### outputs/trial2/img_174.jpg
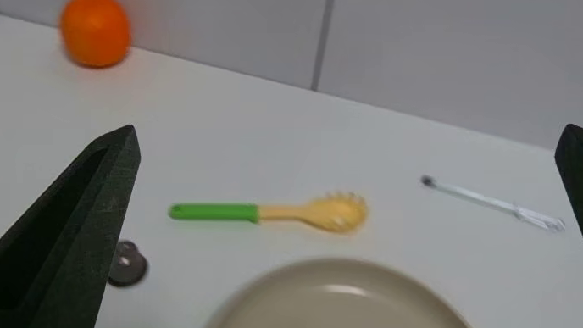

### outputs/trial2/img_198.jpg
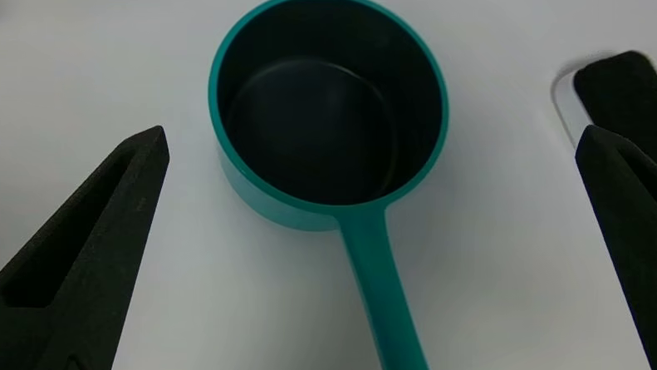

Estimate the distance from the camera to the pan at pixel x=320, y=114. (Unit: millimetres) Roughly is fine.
329 millimetres

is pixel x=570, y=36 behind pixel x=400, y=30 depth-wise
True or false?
True

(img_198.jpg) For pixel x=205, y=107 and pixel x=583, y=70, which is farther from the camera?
Pixel x=583, y=70

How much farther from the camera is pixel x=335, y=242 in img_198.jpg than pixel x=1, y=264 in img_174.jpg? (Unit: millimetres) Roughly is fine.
225 millimetres

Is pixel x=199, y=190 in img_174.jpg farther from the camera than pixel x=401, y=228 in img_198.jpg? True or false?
True

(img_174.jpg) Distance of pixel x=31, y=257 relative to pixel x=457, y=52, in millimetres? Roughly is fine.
528 millimetres

